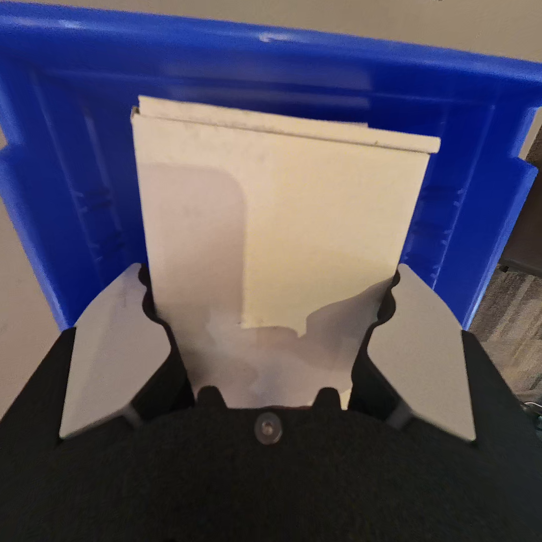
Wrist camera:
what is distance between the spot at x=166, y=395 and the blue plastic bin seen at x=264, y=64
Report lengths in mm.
Estimated: 114mm.

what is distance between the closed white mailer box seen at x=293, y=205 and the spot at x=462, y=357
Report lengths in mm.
Estimated: 73mm.

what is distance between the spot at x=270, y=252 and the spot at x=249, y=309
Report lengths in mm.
Estimated: 28mm.

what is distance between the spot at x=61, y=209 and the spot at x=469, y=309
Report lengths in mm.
Estimated: 213mm.

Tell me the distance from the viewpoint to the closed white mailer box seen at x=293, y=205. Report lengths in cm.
Roughly 8.5cm from the viewpoint.

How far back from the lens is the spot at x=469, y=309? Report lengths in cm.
The camera is 13.7cm from the spot at x=469, y=309.

